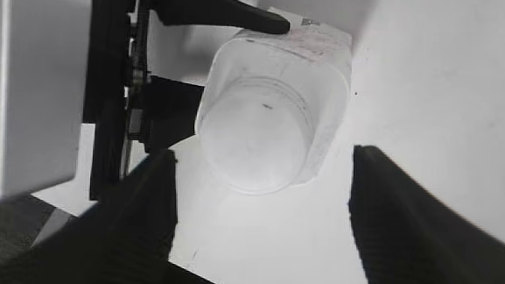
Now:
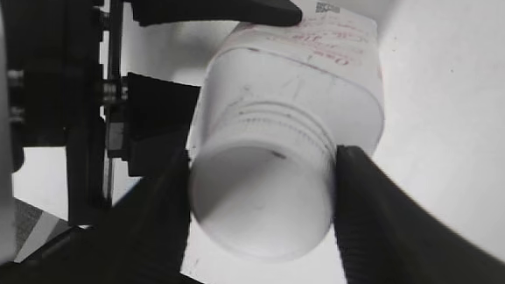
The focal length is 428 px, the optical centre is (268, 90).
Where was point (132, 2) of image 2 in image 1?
[156, 9]
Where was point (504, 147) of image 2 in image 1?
[461, 142]
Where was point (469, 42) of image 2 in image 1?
[426, 52]
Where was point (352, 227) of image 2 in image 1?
on the gripper
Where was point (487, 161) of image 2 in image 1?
[448, 155]
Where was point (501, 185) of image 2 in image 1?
[461, 176]
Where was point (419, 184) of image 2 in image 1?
hidden
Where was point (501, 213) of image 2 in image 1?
[462, 202]
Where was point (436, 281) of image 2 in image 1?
on the gripper
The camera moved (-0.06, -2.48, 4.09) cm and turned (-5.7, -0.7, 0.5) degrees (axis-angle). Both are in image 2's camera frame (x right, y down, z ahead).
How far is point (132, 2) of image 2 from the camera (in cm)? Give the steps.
Same point in image 1: (156, 9)
Lens distortion: small
Without the rotation = (156, 9) rotated by (5.7, 0.7, -0.5) degrees = (158, -35)
Shift in y = -35 - 2 = -37 px
Pixels from centre = -35 - 90 = -125 px
Depth = (focal length * move down - pixels from centre * move ahead) / shift = (428 * (-2.48) - (-125) * 4.09) / (-37) = (-1061.44 - (-511.25)) / (-37) = -550.19 / (-37) = 14.9 cm
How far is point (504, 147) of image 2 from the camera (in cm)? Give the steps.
Same point in image 1: (461, 142)
Lens distortion: small
Without the rotation = (461, 142) rotated by (5.7, 0.7, -0.5) degrees = (466, 98)
Shift in y = 98 - 147 = -49 px
Pixels from centre = 98 - 90 = 8 px
Depth = (focal length * move down - pixels from centre * move ahead) / shift = (428 * (-2.48) - 8 * 4.09) / (-49) = (-1061.44 - 32.72) / (-49) = -1094.16 / (-49) = 22.3 cm
